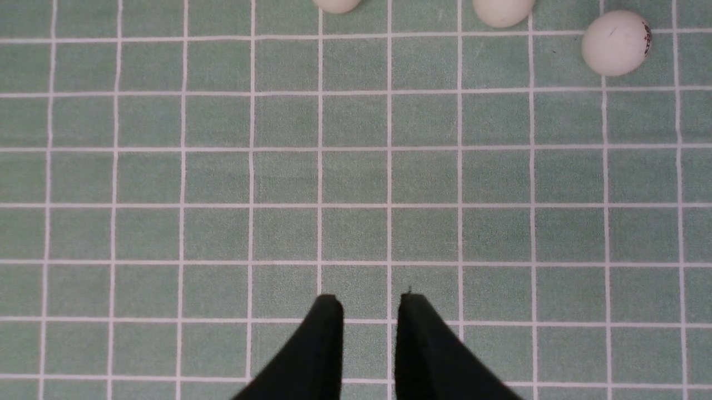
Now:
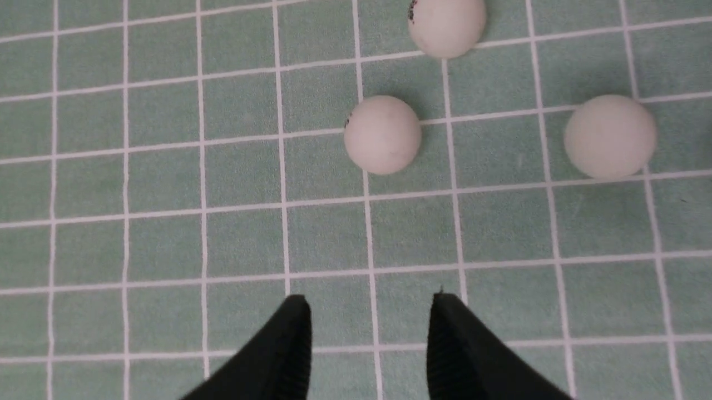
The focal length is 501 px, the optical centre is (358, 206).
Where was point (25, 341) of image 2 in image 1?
[28, 137]
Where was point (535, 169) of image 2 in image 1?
[451, 22]
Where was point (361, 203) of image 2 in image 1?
[316, 40]
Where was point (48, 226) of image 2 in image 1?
[51, 44]
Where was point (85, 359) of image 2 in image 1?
[82, 152]
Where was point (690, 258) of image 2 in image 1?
[553, 93]
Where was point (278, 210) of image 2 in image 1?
[249, 41]
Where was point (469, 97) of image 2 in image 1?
out of view
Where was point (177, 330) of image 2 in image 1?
[161, 132]
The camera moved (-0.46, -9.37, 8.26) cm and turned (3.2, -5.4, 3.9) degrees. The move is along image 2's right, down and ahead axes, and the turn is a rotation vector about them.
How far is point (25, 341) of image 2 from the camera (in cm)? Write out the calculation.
Same point in image 1: (28, 137)
Lens distortion: small
Corrected for the turn = (28, 137) rotated by (-3.2, 5.4, -3.9) degrees = (91, 188)
Parallax in y = 188 - 341 = -153 px
Pixels from centre = 188 - 206 = -18 px
Depth = (focal length × move down - pixels from centre × move ahead) / parallax = (501 × (-9.37) - (-18) × 8.26) / (-153) = (-4694.37 - (-148.68)) / (-153) = -4545.69 / (-153) = 29.7 cm
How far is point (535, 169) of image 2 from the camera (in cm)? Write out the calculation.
Same point in image 1: (451, 22)
Lens distortion: small
Corrected for the turn = (451, 22) rotated by (-3.2, 5.4, -3.9) degrees = (487, 42)
Parallax in y = 42 - 169 = -127 px
Pixels from centre = 42 - 206 = -164 px
Depth = (focal length × move down - pixels from centre × move ahead) / parallax = (501 × (-9.37) - (-164) × 8.26) / (-127) = (-4694.37 - (-1354.64)) / (-127) = -3339.73 / (-127) = 26.3 cm
